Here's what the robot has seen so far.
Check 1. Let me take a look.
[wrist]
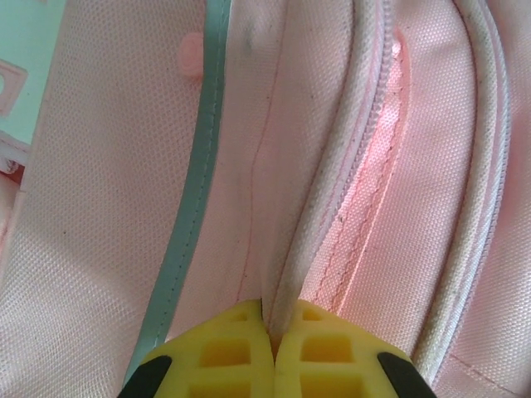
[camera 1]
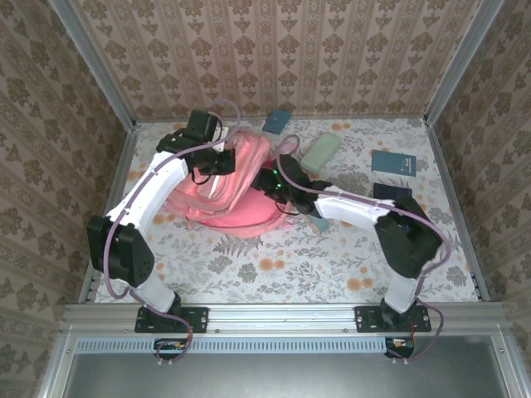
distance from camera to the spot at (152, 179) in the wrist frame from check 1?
105 millimeters
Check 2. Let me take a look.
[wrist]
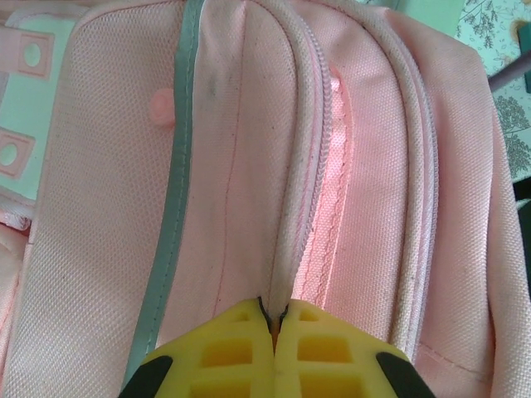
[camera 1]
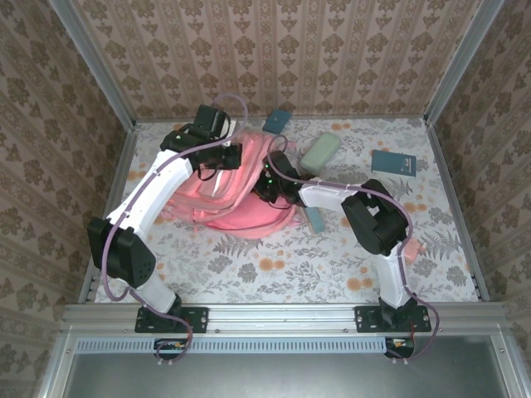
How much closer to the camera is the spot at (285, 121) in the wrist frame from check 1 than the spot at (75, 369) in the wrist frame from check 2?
42 millimeters
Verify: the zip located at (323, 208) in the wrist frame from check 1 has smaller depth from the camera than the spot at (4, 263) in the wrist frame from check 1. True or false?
true
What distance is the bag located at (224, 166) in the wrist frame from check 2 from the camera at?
110 millimeters
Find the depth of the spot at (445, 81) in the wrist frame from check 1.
102 millimeters
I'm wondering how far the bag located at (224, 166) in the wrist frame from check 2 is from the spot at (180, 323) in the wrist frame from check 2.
58 millimeters
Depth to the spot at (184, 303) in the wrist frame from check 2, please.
114 millimeters
